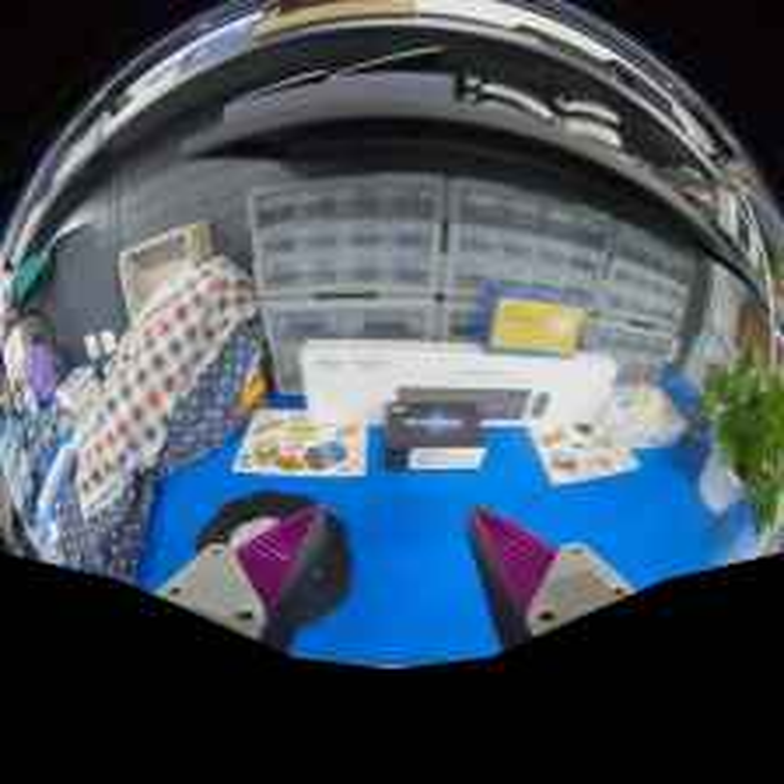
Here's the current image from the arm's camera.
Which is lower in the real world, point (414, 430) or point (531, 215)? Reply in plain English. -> Point (414, 430) is lower.
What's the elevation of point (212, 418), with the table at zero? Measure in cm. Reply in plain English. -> Its height is 6.5 centimeters.
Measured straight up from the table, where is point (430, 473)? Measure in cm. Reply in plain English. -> It's 0.0 centimeters up.
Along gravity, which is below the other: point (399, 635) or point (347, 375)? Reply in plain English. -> It's point (399, 635).
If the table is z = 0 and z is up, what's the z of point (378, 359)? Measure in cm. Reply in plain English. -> It's 12.8 centimeters up.
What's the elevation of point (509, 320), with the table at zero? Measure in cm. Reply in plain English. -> It's 20.0 centimeters up.
